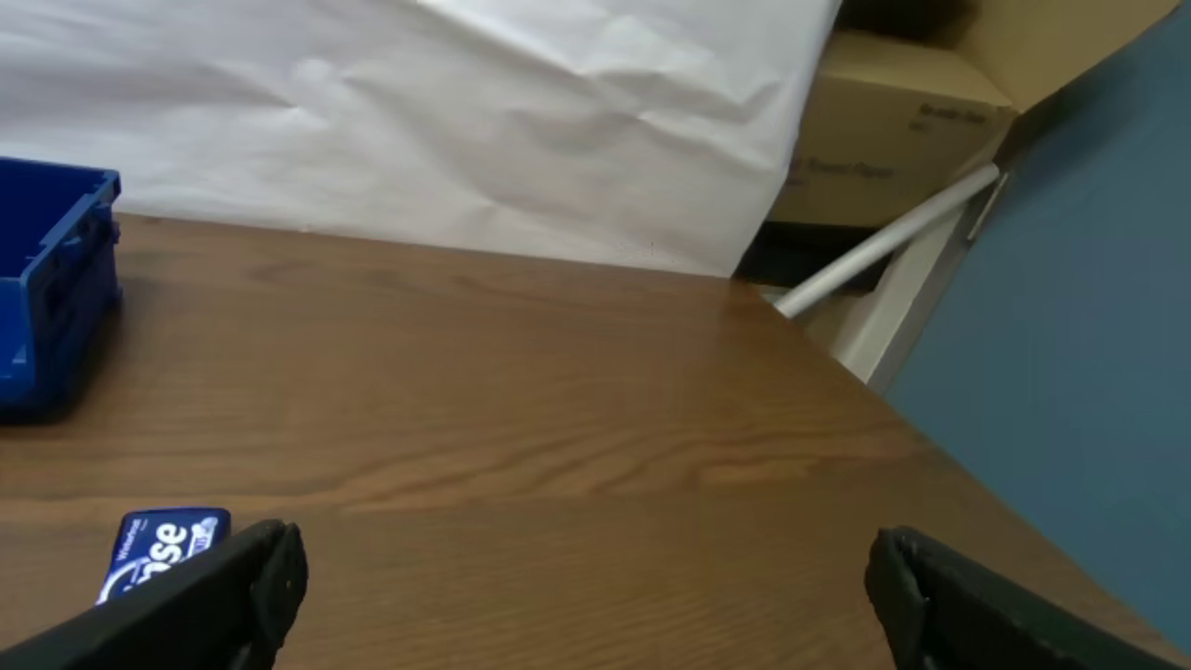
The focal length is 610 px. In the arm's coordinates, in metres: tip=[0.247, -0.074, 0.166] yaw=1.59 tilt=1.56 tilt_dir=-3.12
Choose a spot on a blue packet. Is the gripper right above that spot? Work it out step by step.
Blue packet: pixel (162, 551)
Going straight down, the gripper lands: below the image
Offset right in the image ≈ -0.138 m
Offset up in the image ≈ 0.095 m
Image right, in the arm's axes = (cos(yaw), sin(yaw)) = (cos(1.59), sin(1.59)) = (-0.019, 1.000)
Image up, in the arm's axes = (-sin(yaw), cos(yaw)) = (-1.000, -0.019)
Move = offset right · image right + offset up · image up = -0.138 · (-0.019, 1.000) + 0.095 · (-1.000, -0.019) = (-0.092, -0.140) m
New position = tip + move = (0.247, -0.074) + (-0.092, -0.140) = (0.155, -0.214) m
Length of the move = √((-0.092)² + (-0.140)²) = 0.168 m
Lined up (within 0.02 m)? 0.168 ≥ 0.02, so no
